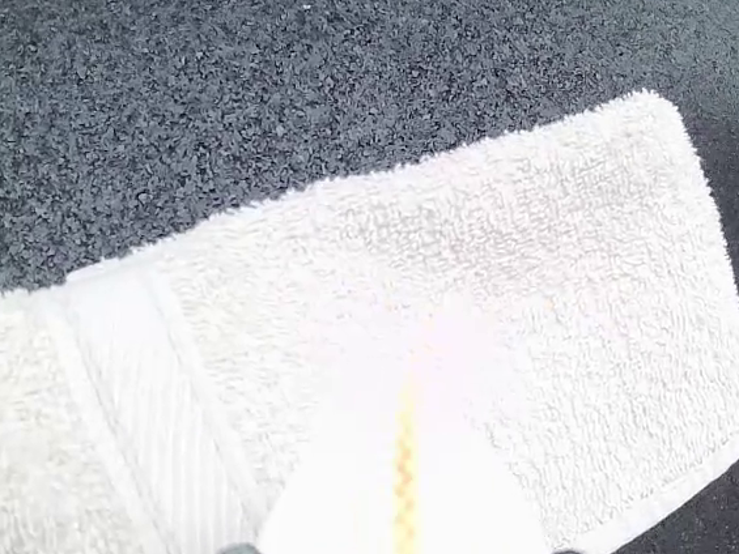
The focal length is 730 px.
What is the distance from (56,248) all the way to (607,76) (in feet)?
0.668

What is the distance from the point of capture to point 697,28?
0.960 feet

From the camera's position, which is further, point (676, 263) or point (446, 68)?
point (446, 68)

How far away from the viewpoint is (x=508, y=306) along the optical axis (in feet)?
0.544

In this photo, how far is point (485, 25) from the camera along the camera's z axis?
23.8 cm

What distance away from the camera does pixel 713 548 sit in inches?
8.16

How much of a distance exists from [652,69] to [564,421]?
17.3cm

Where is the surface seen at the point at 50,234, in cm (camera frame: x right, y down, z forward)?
(-8.1, -1.1, 16.4)

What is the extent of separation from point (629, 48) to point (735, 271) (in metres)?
0.100

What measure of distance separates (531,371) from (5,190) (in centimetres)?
14.0

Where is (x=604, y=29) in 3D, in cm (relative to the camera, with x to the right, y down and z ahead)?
(9.4, -10.1, 26.3)

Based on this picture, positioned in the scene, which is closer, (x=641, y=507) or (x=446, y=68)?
(x=641, y=507)

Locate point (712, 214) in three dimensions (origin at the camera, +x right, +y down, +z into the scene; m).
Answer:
(0.094, -0.017, 0.179)

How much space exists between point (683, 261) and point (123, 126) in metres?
0.154

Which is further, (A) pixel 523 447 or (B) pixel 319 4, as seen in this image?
(B) pixel 319 4

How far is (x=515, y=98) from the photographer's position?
0.759ft

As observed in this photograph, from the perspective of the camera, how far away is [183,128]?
186 millimetres

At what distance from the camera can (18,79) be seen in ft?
0.564

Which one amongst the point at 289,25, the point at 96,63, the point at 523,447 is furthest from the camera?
the point at 289,25

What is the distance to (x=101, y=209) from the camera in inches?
6.74

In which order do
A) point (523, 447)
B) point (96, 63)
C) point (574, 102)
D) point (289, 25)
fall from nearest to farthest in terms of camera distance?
point (523, 447) < point (96, 63) < point (289, 25) < point (574, 102)

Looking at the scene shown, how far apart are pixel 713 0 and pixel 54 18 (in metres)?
0.308

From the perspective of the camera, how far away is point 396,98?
0.702 ft
